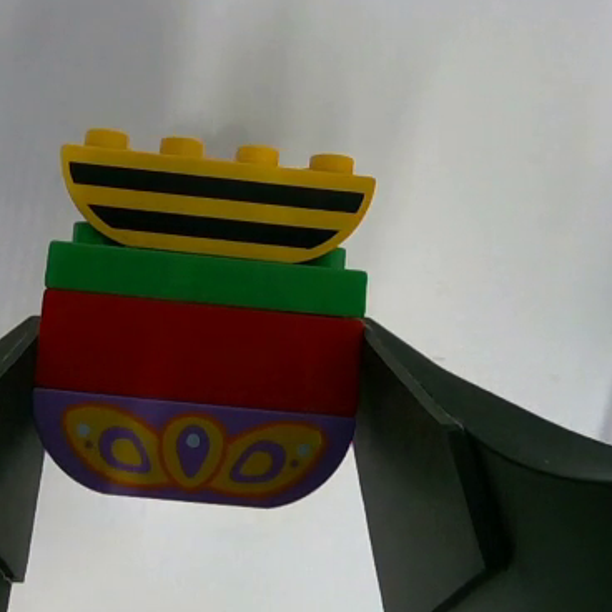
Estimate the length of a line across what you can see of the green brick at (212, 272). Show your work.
Real span: about 6.1 cm
Edge pixels: (49, 256), (365, 288)
Span in the image = sqrt((365 - 49)^2 + (288 - 256)^2) = 318 px
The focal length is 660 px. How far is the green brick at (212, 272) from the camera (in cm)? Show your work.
Distance from the camera = focal length * real span / span in the image = 660 * 6.1 / 318 = 12.7 cm
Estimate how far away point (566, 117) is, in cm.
23.9
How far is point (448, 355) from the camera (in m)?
0.250
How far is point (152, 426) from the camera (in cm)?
12.4
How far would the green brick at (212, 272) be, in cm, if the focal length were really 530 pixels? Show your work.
Distance from the camera = focal length * real span / span in the image = 530 * 6.1 / 318 = 10.2 cm
